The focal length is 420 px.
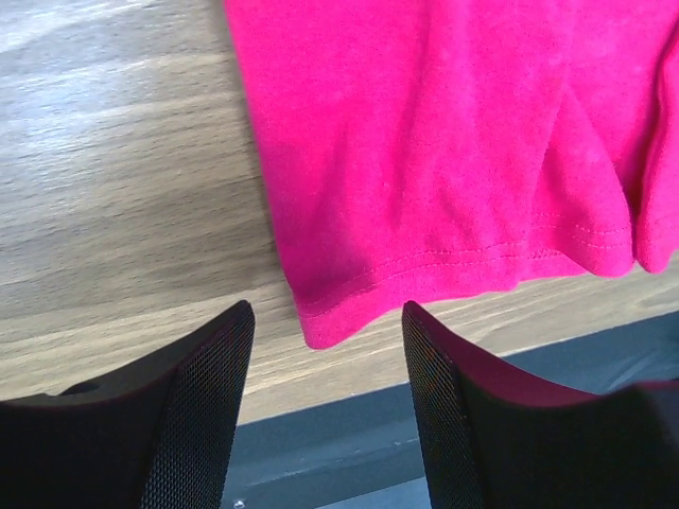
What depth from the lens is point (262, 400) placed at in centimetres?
20.9

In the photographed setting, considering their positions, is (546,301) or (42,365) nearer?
(42,365)

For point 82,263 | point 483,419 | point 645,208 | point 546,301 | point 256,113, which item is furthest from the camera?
point 546,301

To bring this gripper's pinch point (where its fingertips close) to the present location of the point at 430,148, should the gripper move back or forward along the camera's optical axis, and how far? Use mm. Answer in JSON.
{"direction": "back", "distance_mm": 19}

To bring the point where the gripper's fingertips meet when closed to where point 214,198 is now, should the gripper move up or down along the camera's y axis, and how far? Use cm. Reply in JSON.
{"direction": "up", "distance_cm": 3.6}

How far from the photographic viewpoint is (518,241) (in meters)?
0.161

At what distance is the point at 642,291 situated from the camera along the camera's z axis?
9.15 inches

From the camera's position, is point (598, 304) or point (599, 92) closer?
point (599, 92)

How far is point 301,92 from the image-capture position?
11.5cm

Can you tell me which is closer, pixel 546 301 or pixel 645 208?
pixel 645 208

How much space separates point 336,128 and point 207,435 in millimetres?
91

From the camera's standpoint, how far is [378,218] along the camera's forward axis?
14.6 centimetres

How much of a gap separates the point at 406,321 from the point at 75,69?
4.74 inches

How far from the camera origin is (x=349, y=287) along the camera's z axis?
15.9 centimetres

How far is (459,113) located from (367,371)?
13.7cm

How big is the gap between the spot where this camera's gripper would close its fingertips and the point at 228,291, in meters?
0.039

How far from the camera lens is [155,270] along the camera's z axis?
5.73 inches

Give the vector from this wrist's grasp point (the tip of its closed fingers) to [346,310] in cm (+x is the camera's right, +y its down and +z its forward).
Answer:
(0.7, 0.3, 1.2)

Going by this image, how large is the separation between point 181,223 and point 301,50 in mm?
66

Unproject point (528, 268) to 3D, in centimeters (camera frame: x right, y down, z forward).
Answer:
(8.2, 0.4, 18.3)

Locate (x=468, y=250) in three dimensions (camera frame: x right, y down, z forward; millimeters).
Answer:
(49, -4, 160)

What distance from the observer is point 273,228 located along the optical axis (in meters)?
0.146

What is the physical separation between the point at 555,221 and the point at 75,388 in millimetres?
168

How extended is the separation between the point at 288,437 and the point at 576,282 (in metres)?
0.178

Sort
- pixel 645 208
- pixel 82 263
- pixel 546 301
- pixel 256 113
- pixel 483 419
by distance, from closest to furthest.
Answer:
pixel 483 419 → pixel 256 113 → pixel 82 263 → pixel 645 208 → pixel 546 301

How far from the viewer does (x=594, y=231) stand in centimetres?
15.9

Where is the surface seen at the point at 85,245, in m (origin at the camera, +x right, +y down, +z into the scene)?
(-0.083, -0.005, 0.133)
